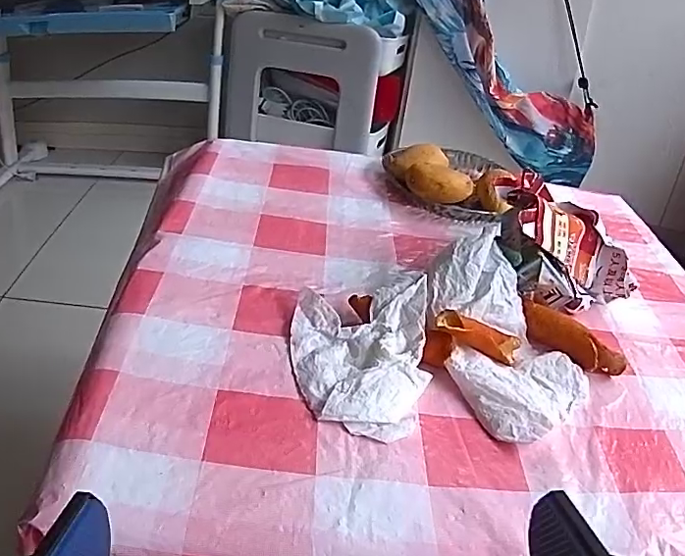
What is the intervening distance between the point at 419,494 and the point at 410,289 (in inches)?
5.53

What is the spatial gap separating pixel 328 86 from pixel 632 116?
784 mm

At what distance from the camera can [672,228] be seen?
1.57m

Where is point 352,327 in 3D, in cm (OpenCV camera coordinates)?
(0.6, 3.0, 37.2)

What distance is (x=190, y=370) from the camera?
330 millimetres

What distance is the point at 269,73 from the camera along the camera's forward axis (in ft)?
4.47

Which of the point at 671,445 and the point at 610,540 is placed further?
the point at 671,445

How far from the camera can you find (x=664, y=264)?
0.55 meters

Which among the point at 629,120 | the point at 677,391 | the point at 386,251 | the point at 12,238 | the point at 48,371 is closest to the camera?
the point at 677,391

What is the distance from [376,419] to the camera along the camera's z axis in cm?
31.3

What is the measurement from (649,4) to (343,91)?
801mm

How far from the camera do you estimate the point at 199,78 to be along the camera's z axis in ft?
4.97

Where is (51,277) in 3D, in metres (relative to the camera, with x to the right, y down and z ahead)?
(-0.582, -0.012, 1.116)

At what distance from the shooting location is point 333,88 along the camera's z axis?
1.33m

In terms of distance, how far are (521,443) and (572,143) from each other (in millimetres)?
1229

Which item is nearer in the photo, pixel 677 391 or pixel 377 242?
pixel 677 391

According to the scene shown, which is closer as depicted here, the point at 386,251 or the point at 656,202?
the point at 386,251

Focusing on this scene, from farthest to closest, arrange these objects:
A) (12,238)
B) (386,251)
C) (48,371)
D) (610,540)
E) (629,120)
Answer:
1. (629,120)
2. (12,238)
3. (48,371)
4. (386,251)
5. (610,540)

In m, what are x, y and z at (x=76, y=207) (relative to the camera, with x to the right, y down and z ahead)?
(-0.648, -0.184, 1.376)

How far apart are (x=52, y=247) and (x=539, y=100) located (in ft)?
3.79

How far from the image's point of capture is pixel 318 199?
0.55 m

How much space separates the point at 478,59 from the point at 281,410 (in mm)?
1173

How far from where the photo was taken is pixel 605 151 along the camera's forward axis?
1460 mm
